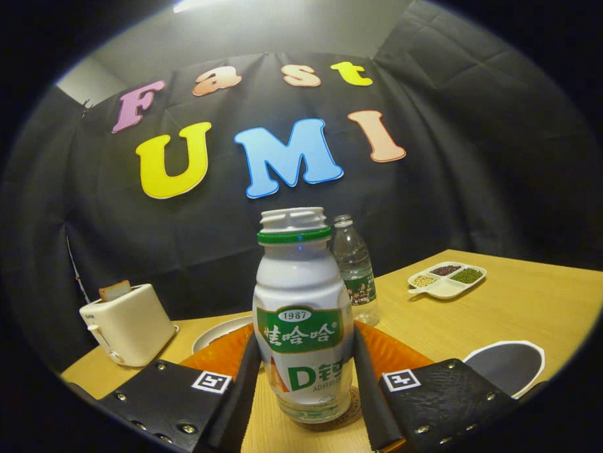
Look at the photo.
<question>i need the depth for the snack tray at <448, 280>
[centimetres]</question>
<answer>34.3 cm</answer>
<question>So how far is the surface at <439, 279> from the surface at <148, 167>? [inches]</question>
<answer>36.7 in</answer>
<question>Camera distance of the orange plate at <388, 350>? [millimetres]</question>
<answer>85 mm</answer>
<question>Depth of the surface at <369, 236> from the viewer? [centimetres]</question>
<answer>70.2 cm</answer>
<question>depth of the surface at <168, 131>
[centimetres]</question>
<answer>61.8 cm</answer>
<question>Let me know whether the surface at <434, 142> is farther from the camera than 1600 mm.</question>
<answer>no</answer>
